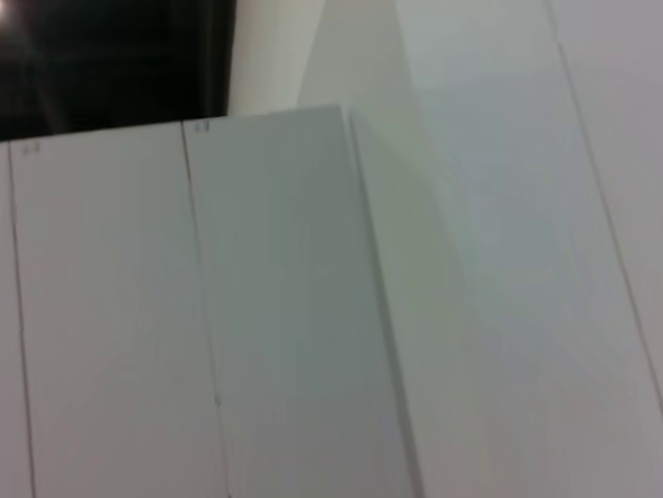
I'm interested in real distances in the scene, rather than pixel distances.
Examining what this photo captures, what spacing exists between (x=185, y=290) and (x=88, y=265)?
0.214 meters

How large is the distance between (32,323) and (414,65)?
0.958 meters

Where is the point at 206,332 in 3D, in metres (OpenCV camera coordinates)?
(-0.263, 0.177, 1.447)

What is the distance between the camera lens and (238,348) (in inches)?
56.63

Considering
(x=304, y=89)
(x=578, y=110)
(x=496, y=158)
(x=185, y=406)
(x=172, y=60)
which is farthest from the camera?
(x=172, y=60)

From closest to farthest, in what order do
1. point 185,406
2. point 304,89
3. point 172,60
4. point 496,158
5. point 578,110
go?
point 578,110 < point 496,158 < point 185,406 < point 304,89 < point 172,60

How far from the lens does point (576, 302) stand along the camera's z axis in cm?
71.2

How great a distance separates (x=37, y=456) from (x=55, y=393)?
126mm

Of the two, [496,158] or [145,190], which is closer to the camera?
[496,158]

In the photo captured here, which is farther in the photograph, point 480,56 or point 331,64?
point 331,64

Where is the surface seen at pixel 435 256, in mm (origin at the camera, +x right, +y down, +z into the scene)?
(166, 12, 1084)

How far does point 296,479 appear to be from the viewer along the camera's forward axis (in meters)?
1.381

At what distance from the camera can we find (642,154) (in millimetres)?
590

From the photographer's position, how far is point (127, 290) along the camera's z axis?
4.817ft

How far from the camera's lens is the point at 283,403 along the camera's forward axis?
1413 millimetres

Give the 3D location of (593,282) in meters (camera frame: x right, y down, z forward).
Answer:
(0.262, 0.033, 0.679)

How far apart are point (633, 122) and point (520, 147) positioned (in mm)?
195

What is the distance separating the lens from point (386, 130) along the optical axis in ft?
4.070

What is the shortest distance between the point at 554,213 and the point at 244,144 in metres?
0.933

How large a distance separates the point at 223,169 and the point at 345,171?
27.0cm

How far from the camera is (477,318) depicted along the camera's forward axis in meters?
0.951

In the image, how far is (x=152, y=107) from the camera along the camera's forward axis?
548.4 cm
